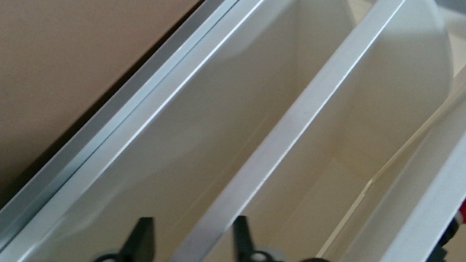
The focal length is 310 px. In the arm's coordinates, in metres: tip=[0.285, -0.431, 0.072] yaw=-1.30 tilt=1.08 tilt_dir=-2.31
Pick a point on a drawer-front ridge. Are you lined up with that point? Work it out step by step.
Drawer-front ridge: pixel (299, 106)
Going straight down, the gripper lands at: (194, 234)
Offset right in the image ≈ 0.081 m
Offset up in the image ≈ 0.038 m
Image right, in the arm's axes = (cos(yaw), sin(yaw)) = (cos(-1.30), sin(-1.30)) = (0.267, -0.964)
Image up, in the arm's axes = (-sin(yaw), cos(yaw)) = (0.964, 0.267)
Move = offset right × image right + offset up × image up = 0.081 × (0.267, -0.964) + 0.038 × (0.964, 0.267) = (0.058, -0.068) m
Goal = tip + move = (0.285, -0.431) + (0.058, -0.068) = (0.343, -0.499) m
Distance to move = √(0.058² + (-0.068)²) = 0.089 m
Lined up (within 0.02 m)? 0.089 ≥ 0.02, so no
